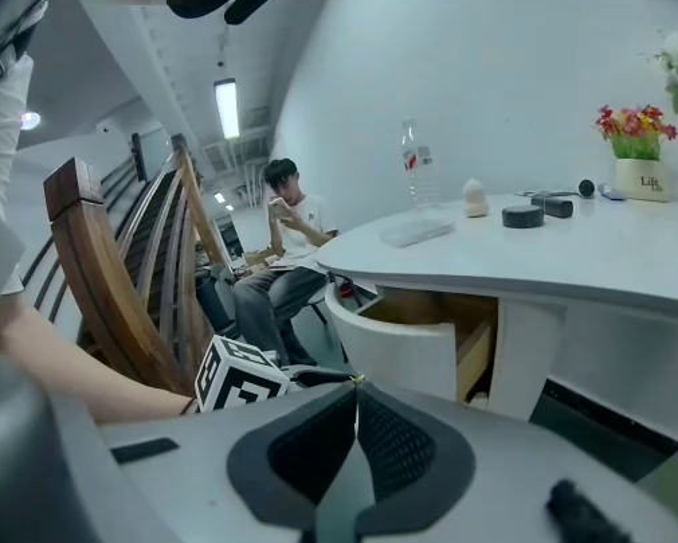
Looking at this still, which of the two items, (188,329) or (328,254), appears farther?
(188,329)

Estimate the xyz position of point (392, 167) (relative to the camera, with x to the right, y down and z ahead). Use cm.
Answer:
(25.9, -52.3, 93.3)

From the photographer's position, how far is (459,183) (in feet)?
2.090

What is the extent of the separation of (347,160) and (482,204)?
1.223 meters

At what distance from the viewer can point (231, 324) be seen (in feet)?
6.021

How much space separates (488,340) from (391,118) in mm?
989

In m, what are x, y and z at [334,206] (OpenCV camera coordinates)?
(-0.040, -0.572, 1.748)

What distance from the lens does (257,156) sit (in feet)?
11.819

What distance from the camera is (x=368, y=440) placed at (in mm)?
85

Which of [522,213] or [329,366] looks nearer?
[522,213]

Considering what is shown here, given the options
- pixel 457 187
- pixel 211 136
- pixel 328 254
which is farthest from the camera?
pixel 211 136

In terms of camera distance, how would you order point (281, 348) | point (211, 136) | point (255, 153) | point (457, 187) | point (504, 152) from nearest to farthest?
point (504, 152)
point (457, 187)
point (281, 348)
point (211, 136)
point (255, 153)

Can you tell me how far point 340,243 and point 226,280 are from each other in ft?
6.695

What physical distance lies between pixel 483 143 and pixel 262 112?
3.372m

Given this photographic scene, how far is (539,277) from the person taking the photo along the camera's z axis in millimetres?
88

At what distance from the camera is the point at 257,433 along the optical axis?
52 mm

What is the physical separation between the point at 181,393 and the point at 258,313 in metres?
0.428

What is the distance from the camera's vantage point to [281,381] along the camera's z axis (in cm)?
17.6

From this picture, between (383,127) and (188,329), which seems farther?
(188,329)

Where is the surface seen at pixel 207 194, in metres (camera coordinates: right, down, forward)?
(-2.838, -1.667, 3.905)

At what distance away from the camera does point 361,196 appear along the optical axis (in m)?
1.304

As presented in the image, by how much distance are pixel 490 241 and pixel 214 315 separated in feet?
6.801

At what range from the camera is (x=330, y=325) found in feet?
5.184
